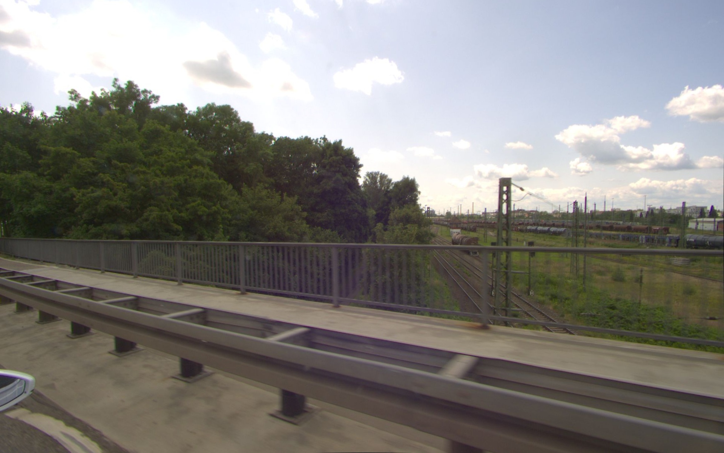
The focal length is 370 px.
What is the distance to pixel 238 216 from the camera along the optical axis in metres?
32.8

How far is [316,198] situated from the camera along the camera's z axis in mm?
53176

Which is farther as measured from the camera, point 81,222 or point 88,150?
point 88,150

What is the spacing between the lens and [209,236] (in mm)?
23653

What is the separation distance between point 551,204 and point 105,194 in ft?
68.6

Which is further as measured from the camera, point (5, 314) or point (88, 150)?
point (88, 150)

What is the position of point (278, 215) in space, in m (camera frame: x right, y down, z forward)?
(-7.78, -1.62, 34.18)

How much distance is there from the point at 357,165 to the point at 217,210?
122ft

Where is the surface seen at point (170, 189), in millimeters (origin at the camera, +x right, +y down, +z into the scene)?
(-10838, -2384, 20909)

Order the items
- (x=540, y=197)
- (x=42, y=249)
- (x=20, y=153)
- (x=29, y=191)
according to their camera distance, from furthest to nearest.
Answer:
(x=20, y=153)
(x=29, y=191)
(x=42, y=249)
(x=540, y=197)

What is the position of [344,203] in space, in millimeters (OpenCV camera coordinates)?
(-2622, -4074, 52608)

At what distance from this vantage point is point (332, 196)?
174 feet

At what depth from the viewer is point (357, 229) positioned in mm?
60731

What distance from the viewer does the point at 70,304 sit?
4.18 meters

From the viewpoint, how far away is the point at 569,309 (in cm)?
3683

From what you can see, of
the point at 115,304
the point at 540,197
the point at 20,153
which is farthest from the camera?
the point at 20,153

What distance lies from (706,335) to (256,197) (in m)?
36.8

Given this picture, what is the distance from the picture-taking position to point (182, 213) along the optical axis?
21.6 metres

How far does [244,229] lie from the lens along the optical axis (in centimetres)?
3198

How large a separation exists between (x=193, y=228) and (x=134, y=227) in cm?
499

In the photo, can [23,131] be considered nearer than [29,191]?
No

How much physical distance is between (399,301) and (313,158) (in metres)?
39.5

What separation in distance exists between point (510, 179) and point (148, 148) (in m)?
26.2
